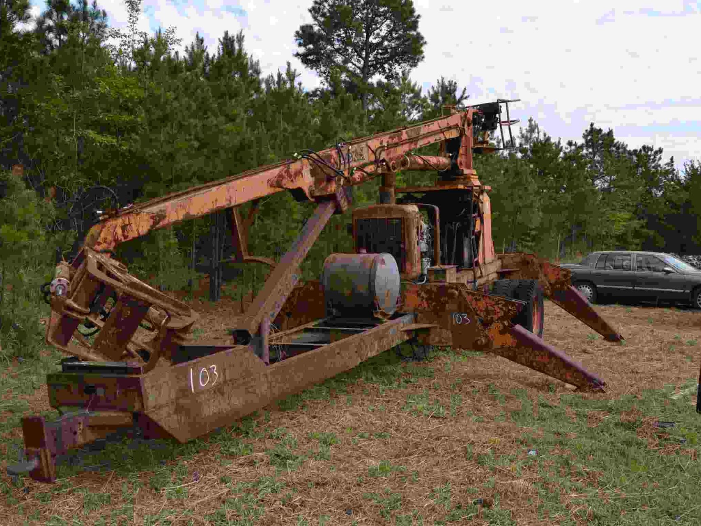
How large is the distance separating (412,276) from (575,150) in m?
32.1

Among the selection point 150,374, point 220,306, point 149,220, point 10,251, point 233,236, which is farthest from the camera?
point 220,306

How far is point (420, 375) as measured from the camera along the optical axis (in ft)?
28.1

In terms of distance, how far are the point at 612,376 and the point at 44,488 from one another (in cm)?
685

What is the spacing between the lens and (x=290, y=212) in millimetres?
14177

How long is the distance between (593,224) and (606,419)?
29.2 meters

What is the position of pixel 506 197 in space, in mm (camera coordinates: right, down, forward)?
(5768, -2402, 24653)

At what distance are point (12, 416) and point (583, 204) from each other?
100 ft

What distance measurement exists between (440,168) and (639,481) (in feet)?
21.2

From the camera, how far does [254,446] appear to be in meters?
5.69

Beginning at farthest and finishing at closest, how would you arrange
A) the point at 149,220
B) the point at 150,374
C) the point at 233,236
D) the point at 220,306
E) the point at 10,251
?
the point at 220,306 → the point at 10,251 → the point at 233,236 → the point at 149,220 → the point at 150,374

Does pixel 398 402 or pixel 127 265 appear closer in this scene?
pixel 398 402

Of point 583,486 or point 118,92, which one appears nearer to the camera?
point 583,486

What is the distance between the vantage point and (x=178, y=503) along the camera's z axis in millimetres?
4510

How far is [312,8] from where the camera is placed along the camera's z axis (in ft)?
101

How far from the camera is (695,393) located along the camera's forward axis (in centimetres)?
765

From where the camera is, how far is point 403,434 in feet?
20.0

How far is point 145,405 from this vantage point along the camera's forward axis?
14.5 ft

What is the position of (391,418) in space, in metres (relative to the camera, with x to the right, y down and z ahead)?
(0.41, 1.55, 6.62)

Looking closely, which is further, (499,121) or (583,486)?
(499,121)

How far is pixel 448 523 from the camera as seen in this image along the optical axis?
4.29 meters

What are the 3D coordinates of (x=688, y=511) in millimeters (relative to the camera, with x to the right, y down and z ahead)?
(2248, 1652, 4474)

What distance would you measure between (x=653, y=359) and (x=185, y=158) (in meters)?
9.16
